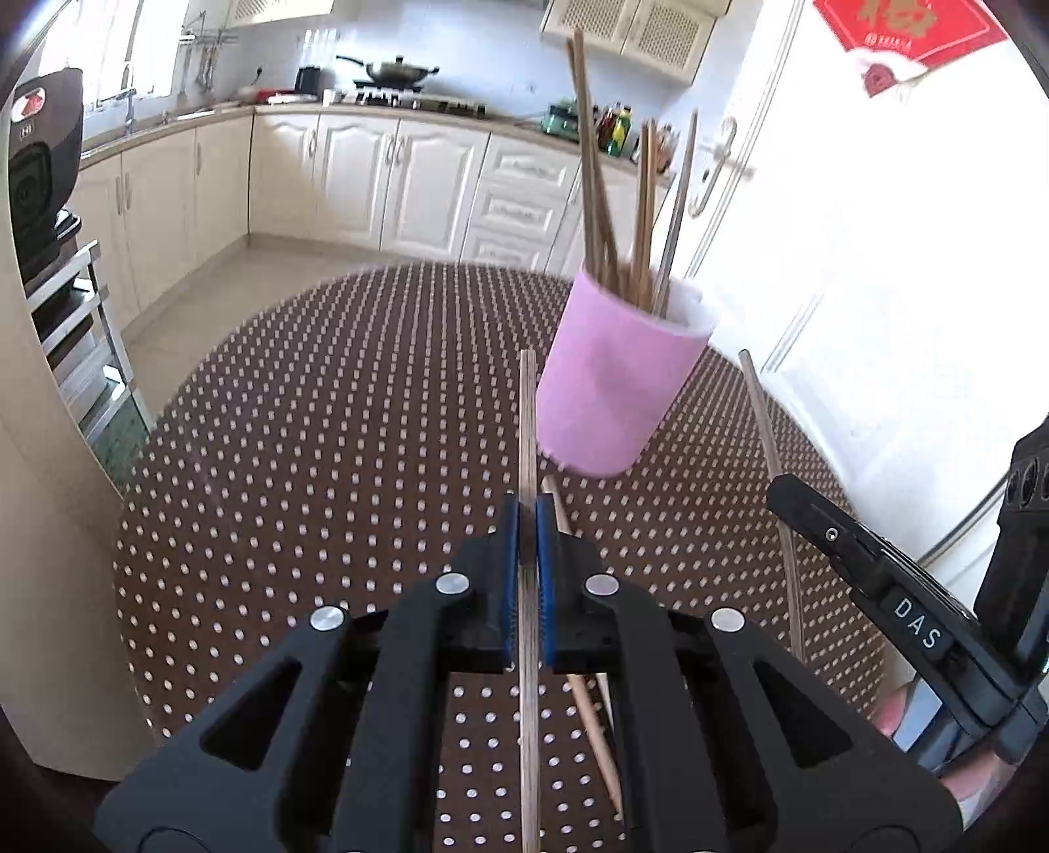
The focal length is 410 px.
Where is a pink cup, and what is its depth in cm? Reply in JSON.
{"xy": [617, 368], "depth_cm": 20.7}
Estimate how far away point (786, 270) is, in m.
0.520
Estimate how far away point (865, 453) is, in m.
0.372
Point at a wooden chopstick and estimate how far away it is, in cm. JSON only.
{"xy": [668, 256], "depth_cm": 24.3}
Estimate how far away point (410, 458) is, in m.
0.223
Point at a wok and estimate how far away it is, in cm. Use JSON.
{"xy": [395, 75], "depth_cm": 134.8}
